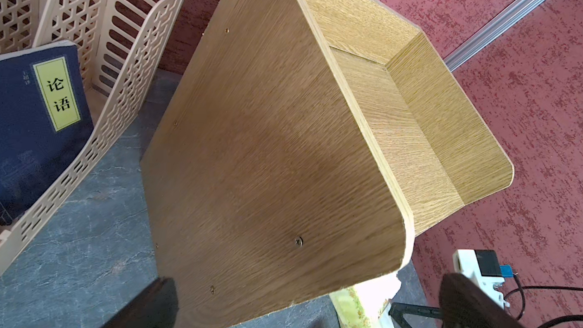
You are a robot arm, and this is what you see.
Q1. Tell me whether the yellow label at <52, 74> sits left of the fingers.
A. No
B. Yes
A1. B.

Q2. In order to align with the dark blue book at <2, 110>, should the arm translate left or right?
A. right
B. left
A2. B.

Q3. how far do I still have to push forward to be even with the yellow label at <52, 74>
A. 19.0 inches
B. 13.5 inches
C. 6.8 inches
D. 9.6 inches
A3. D.

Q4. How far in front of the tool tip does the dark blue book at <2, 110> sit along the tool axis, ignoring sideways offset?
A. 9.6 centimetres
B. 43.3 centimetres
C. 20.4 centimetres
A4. C.

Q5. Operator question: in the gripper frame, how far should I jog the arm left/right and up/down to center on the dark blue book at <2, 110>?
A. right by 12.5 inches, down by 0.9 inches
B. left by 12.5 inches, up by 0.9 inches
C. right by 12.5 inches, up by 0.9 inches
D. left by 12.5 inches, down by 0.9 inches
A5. D.

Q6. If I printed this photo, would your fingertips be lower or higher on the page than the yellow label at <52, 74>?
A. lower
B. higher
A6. A.

